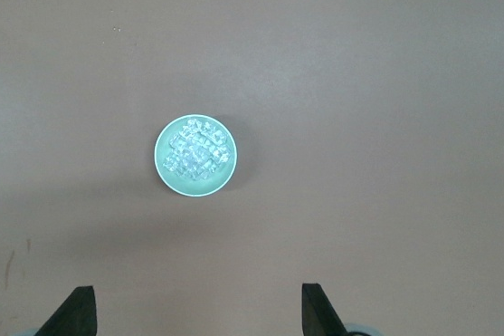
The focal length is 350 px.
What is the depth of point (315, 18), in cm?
59.3
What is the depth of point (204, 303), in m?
0.655
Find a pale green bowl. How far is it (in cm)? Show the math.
Pixel: (186, 187)
Edges: (155, 155), (236, 155)
Size in pixels = 236 - 155 = 81 px
Physical size ≈ 13.5 cm
Distance = focal length * physical size / size in pixels = 350 * 13.5 / 81 = 58.3 cm
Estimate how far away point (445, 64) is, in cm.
60.4
